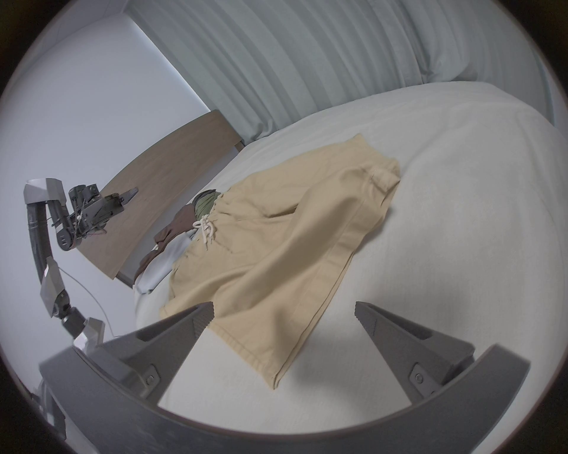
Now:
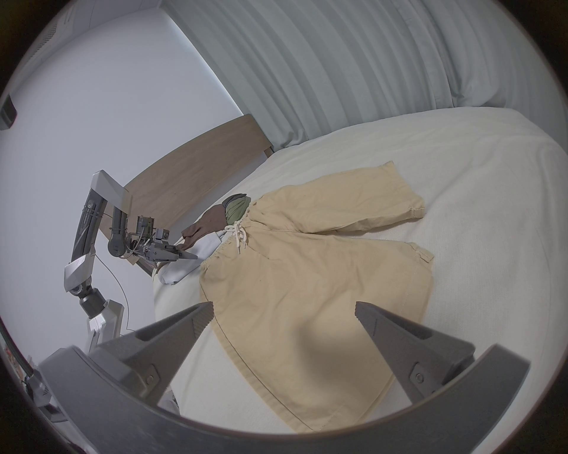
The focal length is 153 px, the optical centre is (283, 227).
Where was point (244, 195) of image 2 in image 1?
[213, 191]
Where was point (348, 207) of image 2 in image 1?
[315, 182]
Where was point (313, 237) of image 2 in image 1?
[278, 220]
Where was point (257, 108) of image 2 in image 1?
[224, 103]
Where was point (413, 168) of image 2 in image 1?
[383, 138]
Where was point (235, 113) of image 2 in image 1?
[202, 111]
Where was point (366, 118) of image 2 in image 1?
[335, 102]
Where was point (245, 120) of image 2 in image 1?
[212, 116]
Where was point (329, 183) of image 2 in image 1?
[295, 163]
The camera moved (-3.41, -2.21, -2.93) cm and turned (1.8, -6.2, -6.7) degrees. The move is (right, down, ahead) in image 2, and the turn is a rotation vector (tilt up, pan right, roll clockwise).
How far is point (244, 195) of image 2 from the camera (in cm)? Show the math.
Same point in image 1: (213, 191)
Lens distortion: small
Without the rotation = (213, 191) rotated by (-1.8, 6.2, 6.7) degrees = (237, 191)
Shift in x = 237 − 244 = -7 px, too small to triangulate
Depth ≈ 68.0 cm
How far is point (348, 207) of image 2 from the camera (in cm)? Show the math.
Same point in image 1: (315, 182)
Lens distortion: small
Without the rotation = (315, 182) rotated by (-1.8, 6.2, 6.7) degrees = (337, 191)
Shift in y = 191 − 207 = -16 px
Pixels from centre = 191 − 227 = -36 px
Depth = (focal length × move down − pixels from centre × move ahead) ÷ shift = (153 × (-2.21) − (-36) × (-2.93)) ÷ (-16) = (-338.13 − 105.48) ÷ (-16) = -443.61 ÷ (-16) = 27.7 cm
